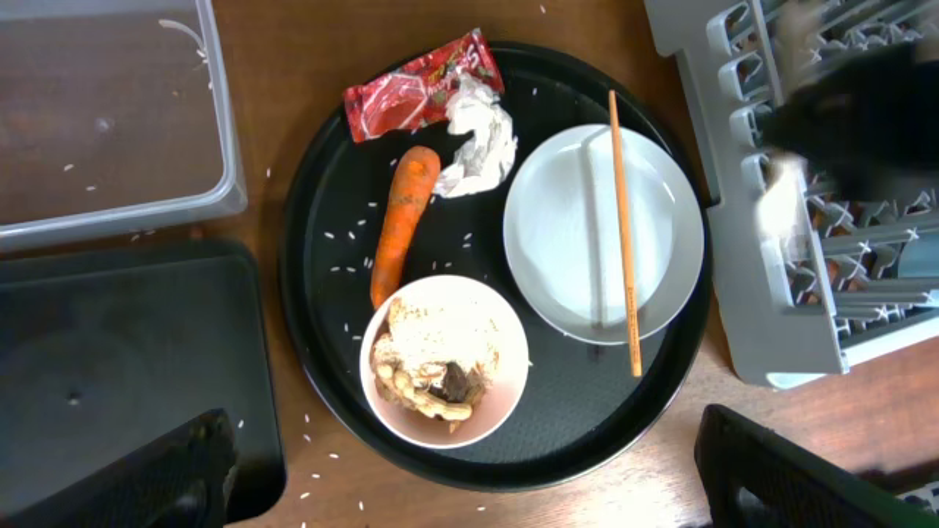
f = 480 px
The gripper lines up with the orange carrot by moving to the left.
Horizontally, the red wrapper falls on this side of the gripper in the photo: left
